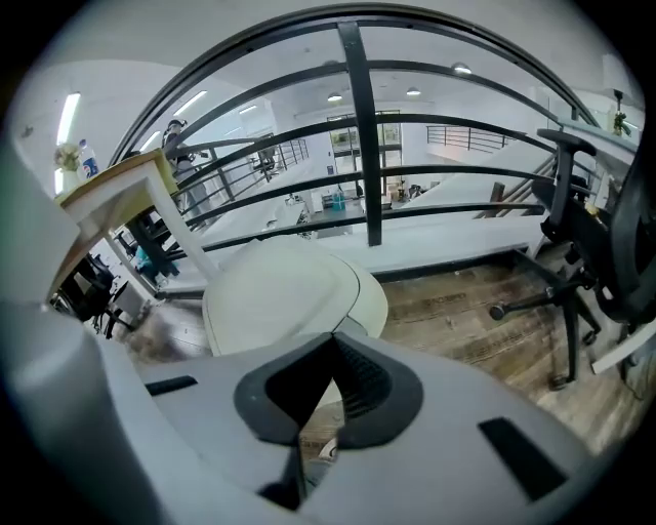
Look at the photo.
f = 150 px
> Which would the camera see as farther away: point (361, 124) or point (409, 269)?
Farther: point (409, 269)
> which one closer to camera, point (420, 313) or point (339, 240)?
Pretty sure it's point (420, 313).
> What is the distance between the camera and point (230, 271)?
Point (230, 271) sits about 229 millimeters away.
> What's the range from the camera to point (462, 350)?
That's 363 millimeters.
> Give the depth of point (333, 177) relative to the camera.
Depth: 502 millimeters.
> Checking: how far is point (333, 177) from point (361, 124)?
Just about 195 millimeters.
